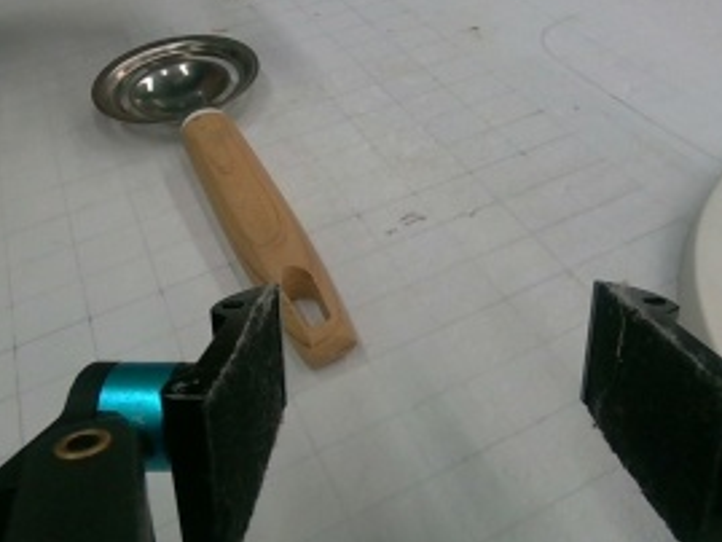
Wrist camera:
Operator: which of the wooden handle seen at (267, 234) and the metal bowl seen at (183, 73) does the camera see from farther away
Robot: The metal bowl is farther.
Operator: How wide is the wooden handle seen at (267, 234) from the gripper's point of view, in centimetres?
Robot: roughly 2.1 centimetres
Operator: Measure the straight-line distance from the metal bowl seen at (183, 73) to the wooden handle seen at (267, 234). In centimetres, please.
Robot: It comes to 14.1 centimetres.
